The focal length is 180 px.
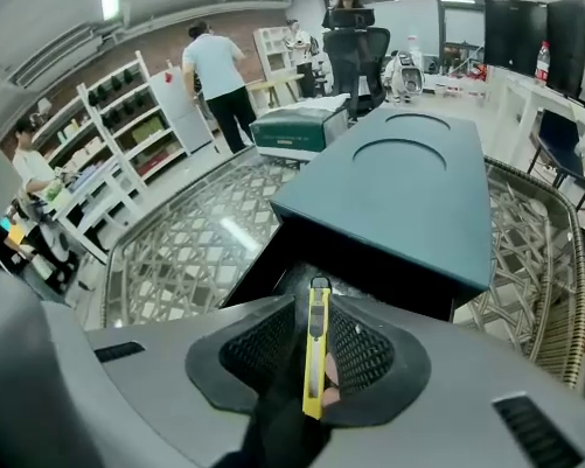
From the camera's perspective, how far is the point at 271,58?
10.054 ft

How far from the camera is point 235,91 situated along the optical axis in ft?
3.624

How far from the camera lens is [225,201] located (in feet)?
0.965

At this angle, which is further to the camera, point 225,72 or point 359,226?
point 225,72

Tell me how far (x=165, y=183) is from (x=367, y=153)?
3046 millimetres

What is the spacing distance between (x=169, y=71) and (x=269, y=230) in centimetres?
362.4

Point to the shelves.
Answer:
(131, 119)

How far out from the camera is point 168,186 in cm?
222.2

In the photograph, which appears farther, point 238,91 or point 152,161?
point 152,161

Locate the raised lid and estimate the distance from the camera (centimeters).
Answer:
[418,187], 10.2 centimeters

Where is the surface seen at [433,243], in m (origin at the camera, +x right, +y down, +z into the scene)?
(0.075, 0.007, 0.078)

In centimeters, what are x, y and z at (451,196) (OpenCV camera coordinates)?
(10.5, -2.2, 8.9)

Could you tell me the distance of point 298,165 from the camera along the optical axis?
300mm

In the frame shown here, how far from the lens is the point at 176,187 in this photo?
82.63 inches

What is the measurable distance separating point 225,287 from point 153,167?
3532 millimetres

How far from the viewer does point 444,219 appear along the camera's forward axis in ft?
0.270

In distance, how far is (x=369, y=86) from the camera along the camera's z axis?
993 millimetres

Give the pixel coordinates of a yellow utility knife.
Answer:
(315, 363)

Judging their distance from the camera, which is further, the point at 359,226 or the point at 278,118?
the point at 278,118

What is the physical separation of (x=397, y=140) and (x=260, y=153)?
252 millimetres
